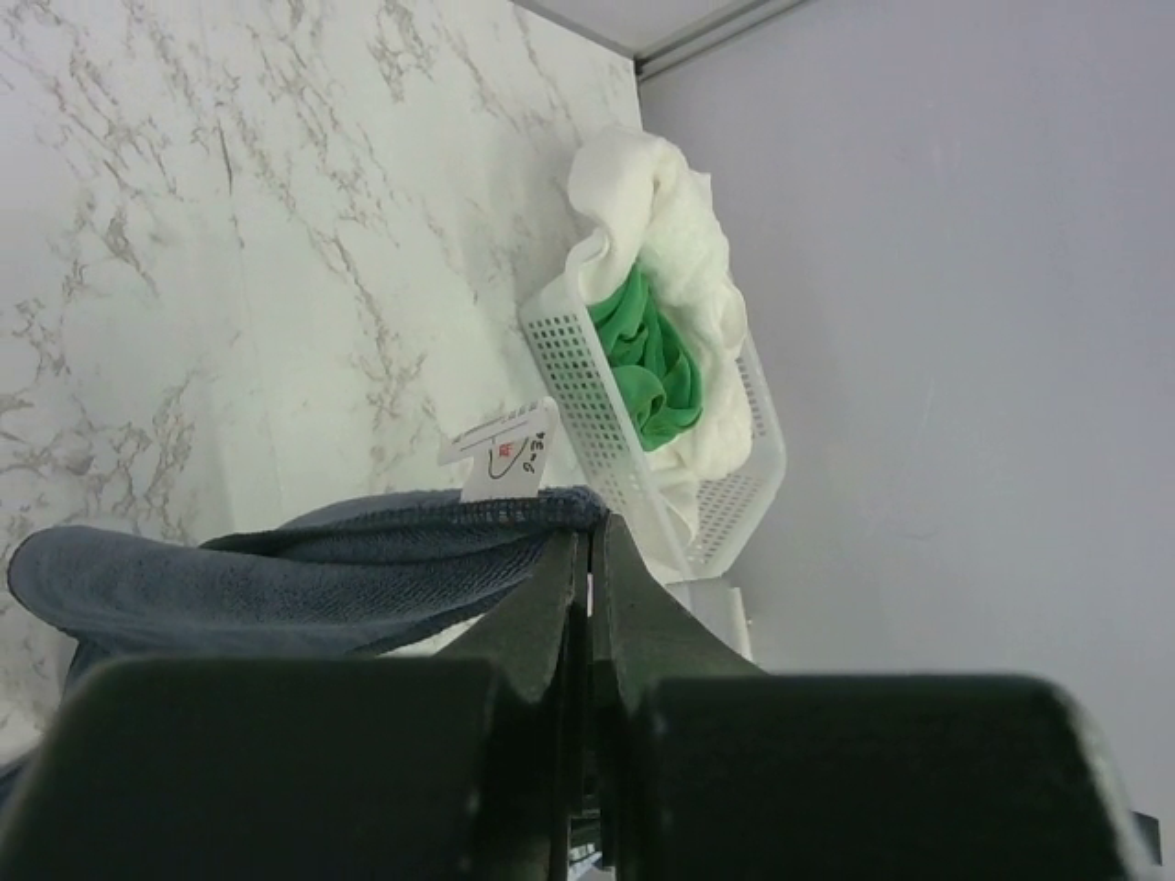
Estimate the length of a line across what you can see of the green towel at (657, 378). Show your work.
Real size ≈ 14.7 cm
Edges: (620, 286), (680, 432)
Size in the image = √((680 − 620)² + (432 − 286)²) = 158 px
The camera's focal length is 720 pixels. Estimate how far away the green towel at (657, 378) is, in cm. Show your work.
Depth = focal length × real size / size in the image = 720 × 14.7 / 158 = 67.0 cm
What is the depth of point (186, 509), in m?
0.437
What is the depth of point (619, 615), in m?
0.092
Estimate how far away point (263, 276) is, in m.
0.486
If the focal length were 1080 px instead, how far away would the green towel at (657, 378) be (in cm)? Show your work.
Depth = focal length × real size / size in the image = 1080 × 14.7 / 158 = 100.5 cm
